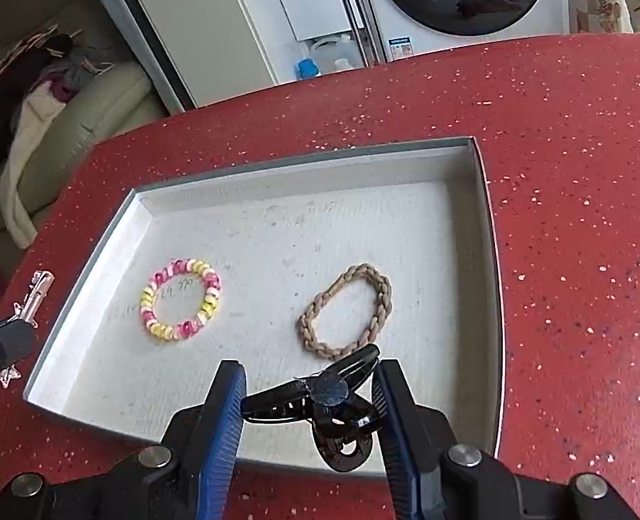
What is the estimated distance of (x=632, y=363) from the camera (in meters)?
0.176

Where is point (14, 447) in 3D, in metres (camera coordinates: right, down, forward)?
(-0.239, 0.148, 0.259)

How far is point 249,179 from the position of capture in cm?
33.0

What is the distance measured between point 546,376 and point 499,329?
0.043 meters

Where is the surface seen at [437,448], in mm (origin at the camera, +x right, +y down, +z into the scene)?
(23, 36, 77)

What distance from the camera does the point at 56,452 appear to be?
245 mm

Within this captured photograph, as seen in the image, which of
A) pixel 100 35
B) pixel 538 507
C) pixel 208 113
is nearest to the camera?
pixel 538 507

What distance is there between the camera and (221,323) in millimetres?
270

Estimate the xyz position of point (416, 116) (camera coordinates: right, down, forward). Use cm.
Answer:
(8.4, -12.4, 36.0)

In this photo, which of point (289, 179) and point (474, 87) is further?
point (474, 87)

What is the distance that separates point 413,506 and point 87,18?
158.4 centimetres

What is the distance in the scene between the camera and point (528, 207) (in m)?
0.260

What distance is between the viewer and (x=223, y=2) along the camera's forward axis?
2.972 ft

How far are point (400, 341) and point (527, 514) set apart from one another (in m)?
0.165

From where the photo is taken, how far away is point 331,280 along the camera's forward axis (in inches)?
10.52

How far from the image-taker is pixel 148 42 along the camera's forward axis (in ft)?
3.326

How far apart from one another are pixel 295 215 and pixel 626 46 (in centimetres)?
40.5

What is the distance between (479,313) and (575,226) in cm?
9.2

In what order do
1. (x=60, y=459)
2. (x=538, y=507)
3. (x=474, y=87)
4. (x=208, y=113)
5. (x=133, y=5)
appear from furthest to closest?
(x=133, y=5)
(x=208, y=113)
(x=474, y=87)
(x=60, y=459)
(x=538, y=507)

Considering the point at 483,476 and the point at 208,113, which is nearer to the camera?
the point at 483,476

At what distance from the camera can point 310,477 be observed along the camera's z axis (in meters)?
0.193

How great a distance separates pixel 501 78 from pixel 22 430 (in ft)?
1.703
